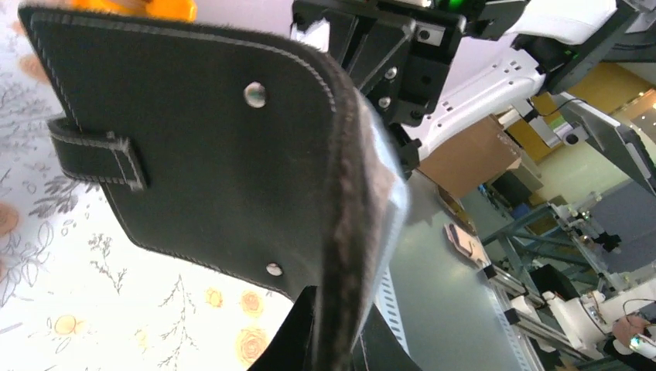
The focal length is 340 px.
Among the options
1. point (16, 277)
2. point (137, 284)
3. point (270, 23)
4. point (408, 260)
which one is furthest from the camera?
point (270, 23)

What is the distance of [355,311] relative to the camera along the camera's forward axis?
6.3 cm

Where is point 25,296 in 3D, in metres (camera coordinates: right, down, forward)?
(-0.193, 0.071, 0.211)

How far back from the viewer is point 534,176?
5789 millimetres

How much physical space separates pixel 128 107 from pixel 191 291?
0.23 metres

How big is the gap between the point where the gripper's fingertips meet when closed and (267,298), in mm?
263

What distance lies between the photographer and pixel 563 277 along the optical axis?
306.2 centimetres

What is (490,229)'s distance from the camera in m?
4.13

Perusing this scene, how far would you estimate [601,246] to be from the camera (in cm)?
331.3

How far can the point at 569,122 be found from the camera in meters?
0.82

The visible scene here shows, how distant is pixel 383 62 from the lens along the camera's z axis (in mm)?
169

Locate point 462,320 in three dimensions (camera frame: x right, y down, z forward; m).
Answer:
(0.234, 0.238, 0.583)

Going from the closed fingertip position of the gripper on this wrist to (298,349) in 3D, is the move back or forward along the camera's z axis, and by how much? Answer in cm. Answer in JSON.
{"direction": "back", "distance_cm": 3.6}

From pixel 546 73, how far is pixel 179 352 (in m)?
0.52

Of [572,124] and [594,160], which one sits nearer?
[572,124]

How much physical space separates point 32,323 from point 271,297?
187 millimetres

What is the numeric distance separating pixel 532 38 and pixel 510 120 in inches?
20.53

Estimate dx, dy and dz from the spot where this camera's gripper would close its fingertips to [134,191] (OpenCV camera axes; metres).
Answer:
(-0.075, -0.032, 0.031)

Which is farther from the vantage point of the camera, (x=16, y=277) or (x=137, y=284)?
(x=137, y=284)

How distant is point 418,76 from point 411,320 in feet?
1.26

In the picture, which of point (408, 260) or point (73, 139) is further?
point (408, 260)

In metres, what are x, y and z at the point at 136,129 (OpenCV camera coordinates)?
(-0.061, -0.017, 0.105)

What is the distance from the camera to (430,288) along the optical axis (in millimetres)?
572

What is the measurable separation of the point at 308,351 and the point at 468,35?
10.94 inches

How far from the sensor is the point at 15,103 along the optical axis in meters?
0.28

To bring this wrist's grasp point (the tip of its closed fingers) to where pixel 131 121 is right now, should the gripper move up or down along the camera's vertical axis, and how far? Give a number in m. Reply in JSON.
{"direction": "up", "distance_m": 0.054}

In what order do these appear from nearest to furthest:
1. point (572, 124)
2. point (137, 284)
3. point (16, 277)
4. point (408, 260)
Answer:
1. point (16, 277)
2. point (137, 284)
3. point (408, 260)
4. point (572, 124)
